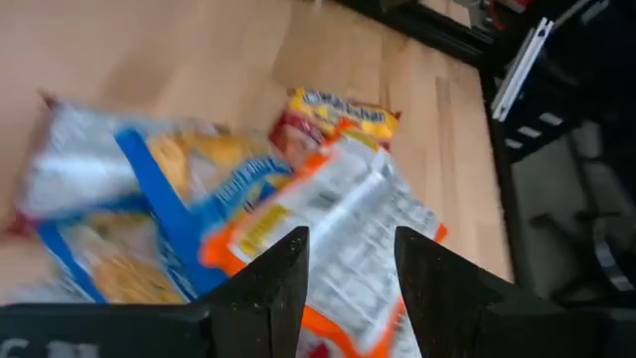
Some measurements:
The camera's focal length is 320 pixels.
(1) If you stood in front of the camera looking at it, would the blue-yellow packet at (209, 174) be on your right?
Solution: yes
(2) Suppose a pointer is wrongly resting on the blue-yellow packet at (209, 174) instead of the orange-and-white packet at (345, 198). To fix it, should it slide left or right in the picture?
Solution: right
